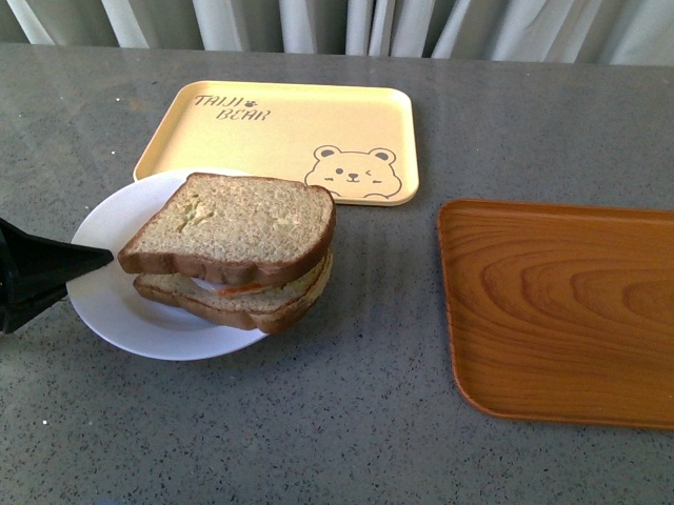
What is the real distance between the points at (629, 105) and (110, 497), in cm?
73.7
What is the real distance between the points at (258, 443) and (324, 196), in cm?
19.0
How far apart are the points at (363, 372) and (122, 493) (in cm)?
18.0
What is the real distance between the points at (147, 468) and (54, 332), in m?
0.148
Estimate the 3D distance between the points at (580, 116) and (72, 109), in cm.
69.3
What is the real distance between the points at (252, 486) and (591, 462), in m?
0.233
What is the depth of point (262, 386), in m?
0.314
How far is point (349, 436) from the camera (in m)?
0.292
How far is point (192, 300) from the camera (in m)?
0.323
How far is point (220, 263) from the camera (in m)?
0.279
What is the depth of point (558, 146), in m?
0.517
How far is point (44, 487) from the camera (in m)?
0.269
